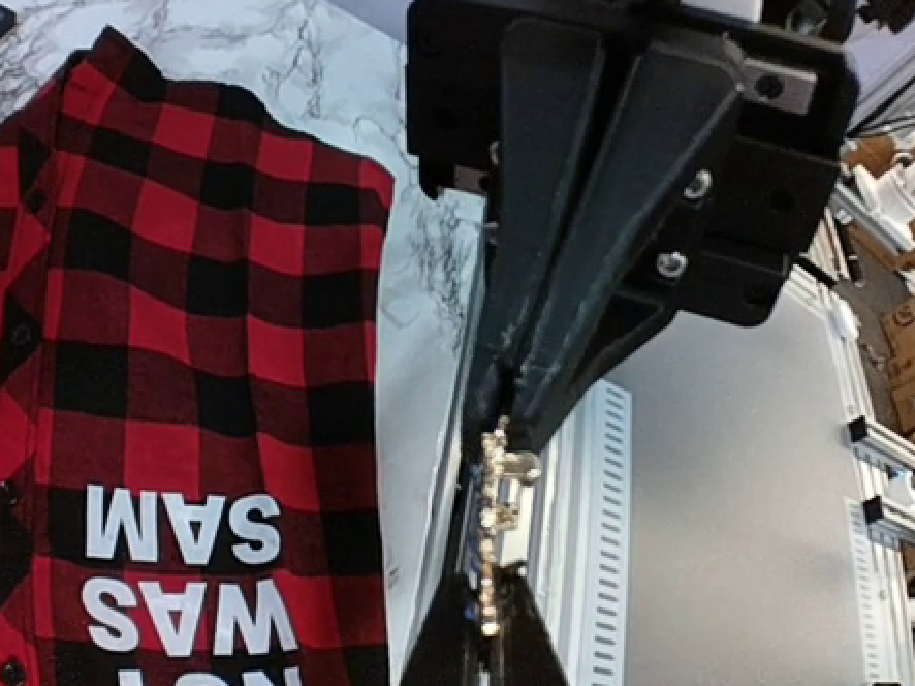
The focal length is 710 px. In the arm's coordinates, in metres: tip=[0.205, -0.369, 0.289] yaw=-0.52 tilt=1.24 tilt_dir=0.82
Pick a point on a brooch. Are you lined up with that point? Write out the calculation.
Brooch: at (490, 523)
Spot straight below the gripper: (167, 682)
Error right in the image: about -0.009 m (as if seen from straight overhead; perspective puts the point's pixel right of the landing spot)
Error up in the image: about 0.006 m
Image right, in the arm's axes = (cos(yaw), sin(yaw)) = (cos(-0.52), sin(-0.52)) = (0.868, -0.497)
Image up, in the arm's axes = (-sin(yaw), cos(yaw)) = (0.497, 0.868)
Move = error right * image right + error up * image up = -0.009 * (0.868, -0.497) + 0.006 * (0.497, 0.868) = (-0.005, 0.010) m
New position = tip + move = (0.205, -0.369) + (-0.005, 0.010) = (0.200, -0.359) m
Length of the move = sqrt((-0.005)^2 + 0.010^2) = 0.011 m
Lined up (within 0.02 m)? 0.011 < 0.02, so yes
